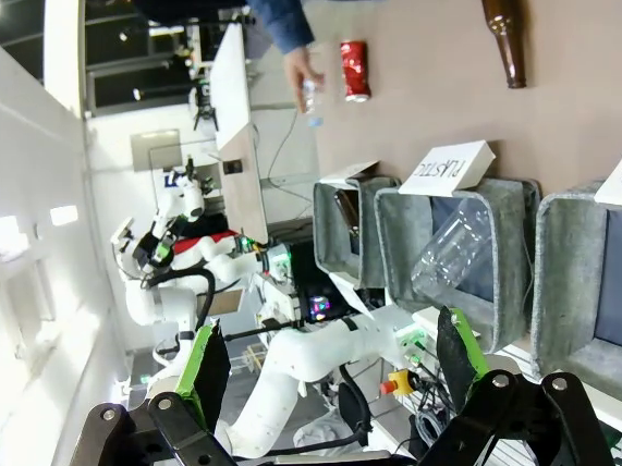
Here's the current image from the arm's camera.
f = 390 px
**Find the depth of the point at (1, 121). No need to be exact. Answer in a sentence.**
The distance between the lens and the point at (1, 121) is 2.32 m.

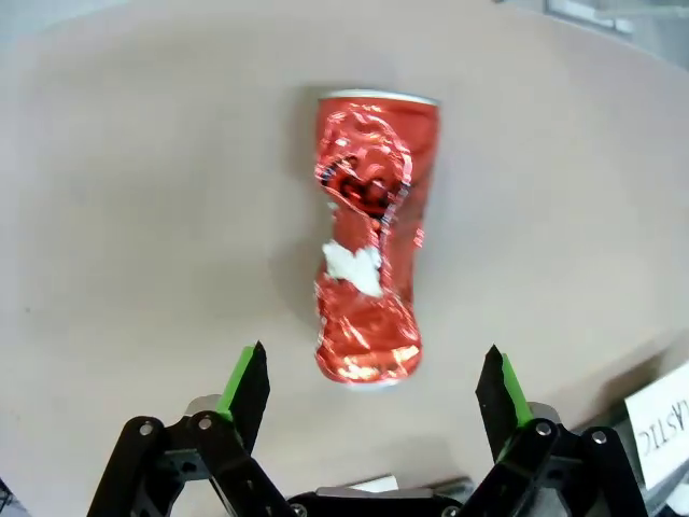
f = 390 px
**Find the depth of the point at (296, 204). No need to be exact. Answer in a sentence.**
The distance between the lens and the point at (296, 204) is 0.19 m.

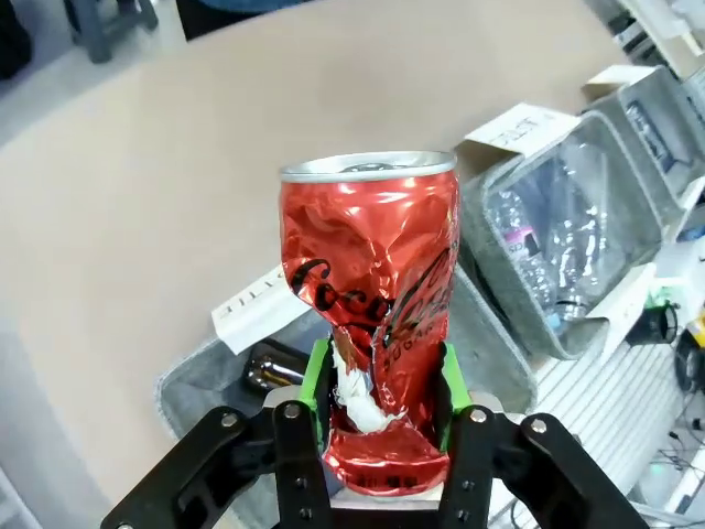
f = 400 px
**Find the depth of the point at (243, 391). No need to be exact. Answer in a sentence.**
The distance between the lens and the point at (243, 391) is 0.35 m.

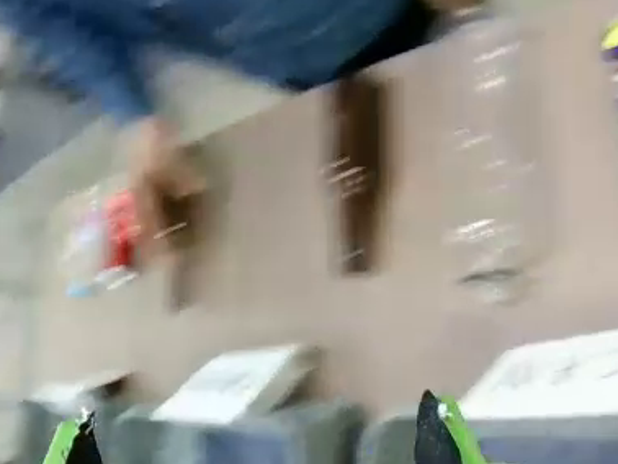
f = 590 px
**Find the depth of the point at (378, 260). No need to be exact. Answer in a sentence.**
The distance between the lens and the point at (378, 260) is 0.56 m.

